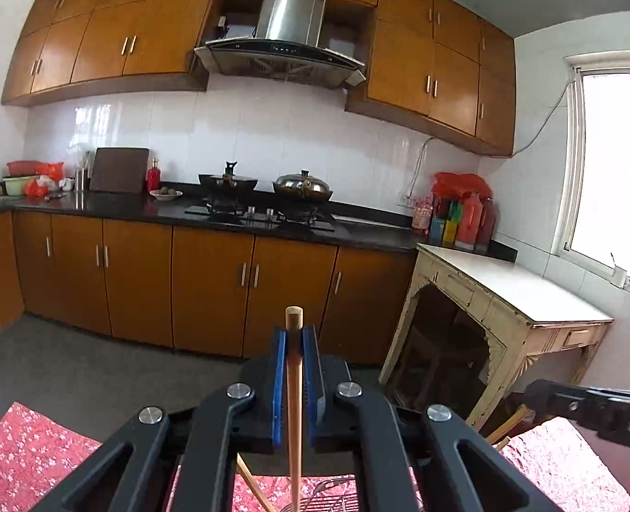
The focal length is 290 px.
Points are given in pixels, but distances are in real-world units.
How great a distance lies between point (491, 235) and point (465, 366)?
1016 millimetres

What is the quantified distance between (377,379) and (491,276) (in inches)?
34.47

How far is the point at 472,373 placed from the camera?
114.3 centimetres

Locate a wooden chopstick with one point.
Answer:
(295, 407)

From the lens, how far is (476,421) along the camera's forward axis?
706 millimetres

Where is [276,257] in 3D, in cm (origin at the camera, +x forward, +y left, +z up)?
(126.8, 17.2, -0.5)

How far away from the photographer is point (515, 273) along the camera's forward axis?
45.21 inches

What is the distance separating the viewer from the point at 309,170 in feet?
5.682

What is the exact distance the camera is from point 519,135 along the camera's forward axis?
1448 millimetres

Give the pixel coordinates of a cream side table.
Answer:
(505, 305)

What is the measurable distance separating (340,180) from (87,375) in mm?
1823

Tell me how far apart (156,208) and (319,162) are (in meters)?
1.000

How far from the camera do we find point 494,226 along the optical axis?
1.730 meters

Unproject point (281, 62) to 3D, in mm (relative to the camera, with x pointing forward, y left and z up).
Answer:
(1226, 155, 993)

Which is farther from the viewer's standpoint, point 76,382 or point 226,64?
point 226,64

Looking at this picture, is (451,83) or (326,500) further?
(451,83)

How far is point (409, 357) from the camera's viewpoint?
1269 mm

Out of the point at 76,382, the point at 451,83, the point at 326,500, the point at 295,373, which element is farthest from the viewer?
the point at 451,83

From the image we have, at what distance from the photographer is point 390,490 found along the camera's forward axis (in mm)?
42
